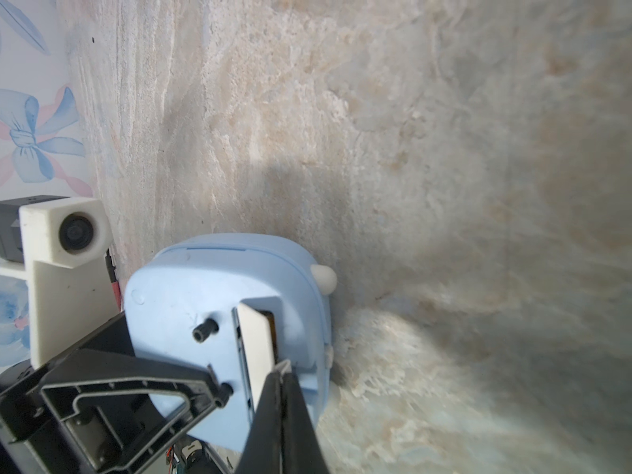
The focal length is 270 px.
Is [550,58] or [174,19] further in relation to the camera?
[174,19]

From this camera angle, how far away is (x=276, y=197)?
0.143 m

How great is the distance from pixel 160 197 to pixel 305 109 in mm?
192

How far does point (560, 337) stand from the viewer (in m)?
0.083

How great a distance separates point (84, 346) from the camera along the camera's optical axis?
12.6cm

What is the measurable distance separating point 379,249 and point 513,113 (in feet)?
0.186

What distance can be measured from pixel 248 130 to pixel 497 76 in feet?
0.371

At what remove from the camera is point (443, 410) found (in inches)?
4.22

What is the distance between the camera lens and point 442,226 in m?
0.096

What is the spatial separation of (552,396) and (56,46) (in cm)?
72.2

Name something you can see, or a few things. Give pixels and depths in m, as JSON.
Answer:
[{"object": "alarm", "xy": [179, 304], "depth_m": 0.102}]

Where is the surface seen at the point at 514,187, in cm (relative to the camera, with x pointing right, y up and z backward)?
(5.6, 1.3, -8.3)

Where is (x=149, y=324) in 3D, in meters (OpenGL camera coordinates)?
(-0.073, -0.036, -0.109)

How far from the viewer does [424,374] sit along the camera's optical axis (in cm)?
10.9

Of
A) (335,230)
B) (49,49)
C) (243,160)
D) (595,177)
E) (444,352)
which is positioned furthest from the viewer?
(49,49)

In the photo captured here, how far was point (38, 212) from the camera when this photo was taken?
0.111 metres

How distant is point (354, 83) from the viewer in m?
0.105

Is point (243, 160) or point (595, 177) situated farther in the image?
point (243, 160)
